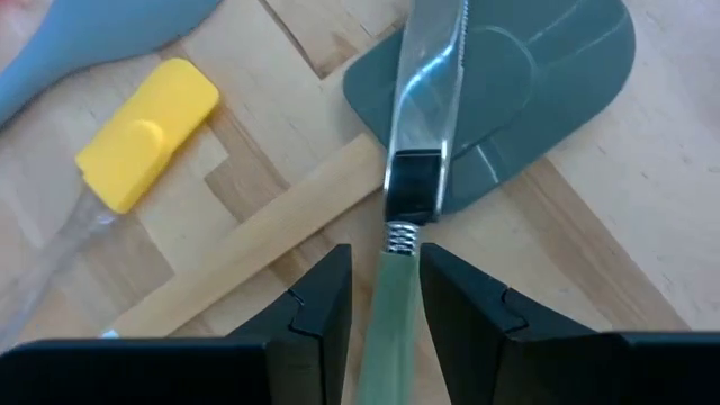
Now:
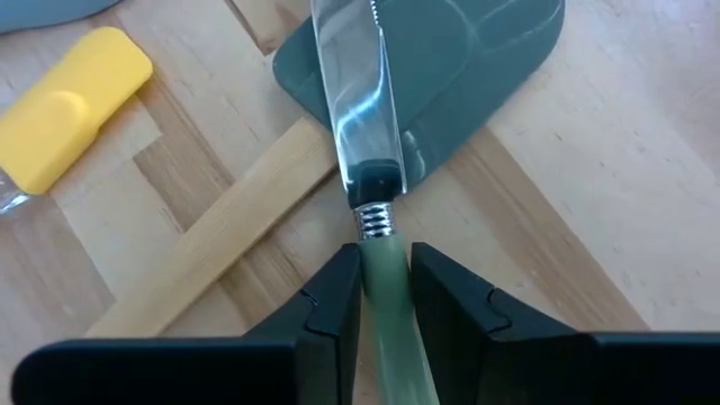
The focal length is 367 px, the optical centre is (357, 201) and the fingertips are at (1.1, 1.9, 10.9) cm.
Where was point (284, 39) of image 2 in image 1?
[346, 62]
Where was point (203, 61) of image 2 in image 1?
[261, 86]
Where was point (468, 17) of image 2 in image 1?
[536, 61]
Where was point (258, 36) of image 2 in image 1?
[313, 61]
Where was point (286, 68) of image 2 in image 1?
[355, 89]
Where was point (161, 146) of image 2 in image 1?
[229, 167]
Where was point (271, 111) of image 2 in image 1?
[332, 132]
